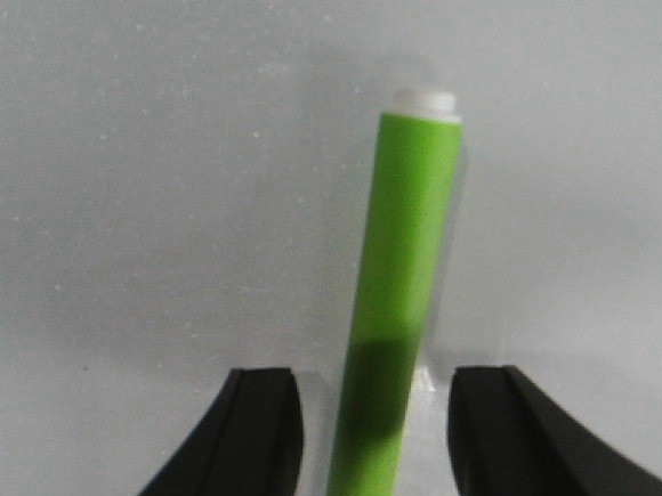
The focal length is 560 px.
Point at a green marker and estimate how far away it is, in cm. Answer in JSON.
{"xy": [419, 131], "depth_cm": 9.9}
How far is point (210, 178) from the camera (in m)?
0.119
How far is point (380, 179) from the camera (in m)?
0.104
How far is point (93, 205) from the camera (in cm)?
12.0
